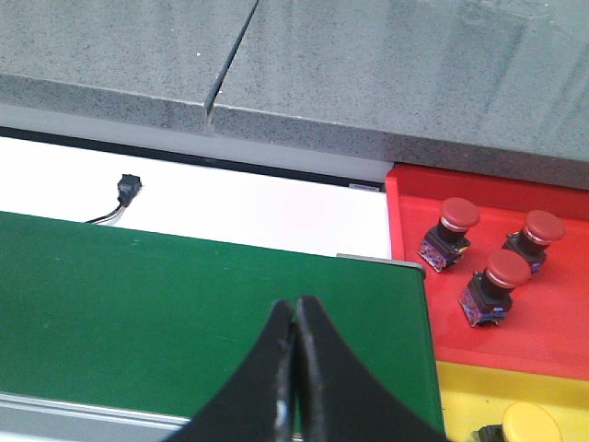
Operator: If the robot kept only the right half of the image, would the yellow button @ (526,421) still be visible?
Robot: Yes.
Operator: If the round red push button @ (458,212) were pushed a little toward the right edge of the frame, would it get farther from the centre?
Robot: Yes.
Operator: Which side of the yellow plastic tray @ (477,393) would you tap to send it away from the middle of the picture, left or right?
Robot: Left.
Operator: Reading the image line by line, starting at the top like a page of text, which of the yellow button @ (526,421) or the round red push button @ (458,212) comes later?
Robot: The yellow button.
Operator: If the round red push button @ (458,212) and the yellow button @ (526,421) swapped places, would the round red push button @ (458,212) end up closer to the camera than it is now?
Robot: Yes.
